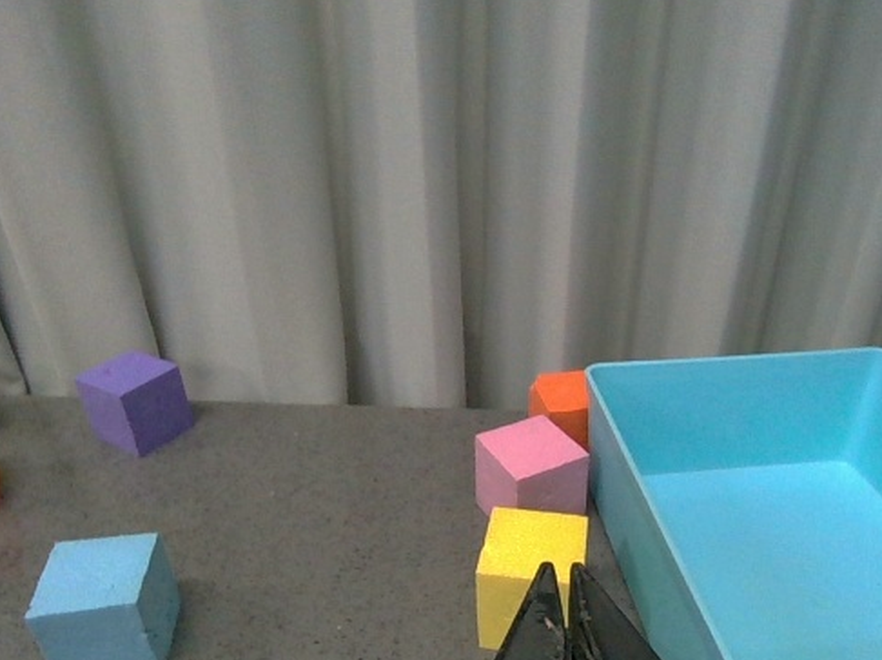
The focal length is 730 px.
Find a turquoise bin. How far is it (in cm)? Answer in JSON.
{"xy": [839, 552], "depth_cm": 49.5}
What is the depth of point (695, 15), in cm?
54.1
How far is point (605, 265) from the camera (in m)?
0.650
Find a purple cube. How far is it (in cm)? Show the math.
Location: (133, 394)
Endpoints: (91, 425), (180, 380)
Span in pixels = √((180 - 91)² + (425 - 380)²) = 100 px
Real span ≈ 8.4 cm
Distance from the camera = focal length · real span / span in pixels = 730 · 8.4 / 100 = 61.3 cm
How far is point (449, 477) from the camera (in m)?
0.575
